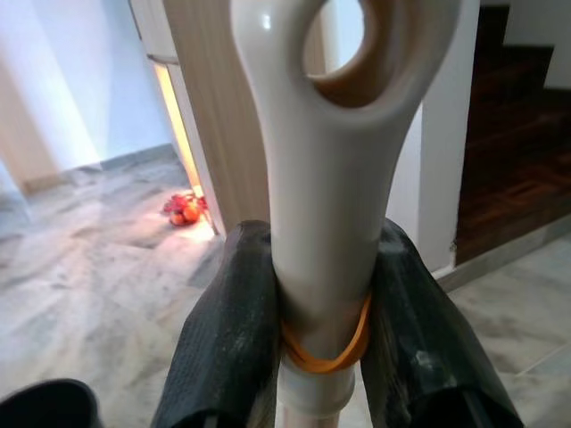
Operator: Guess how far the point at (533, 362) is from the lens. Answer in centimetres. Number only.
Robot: 88.6
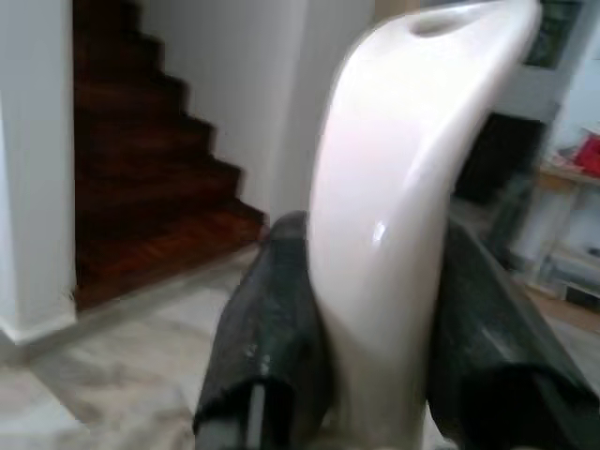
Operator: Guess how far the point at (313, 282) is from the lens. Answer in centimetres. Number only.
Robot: 6.3
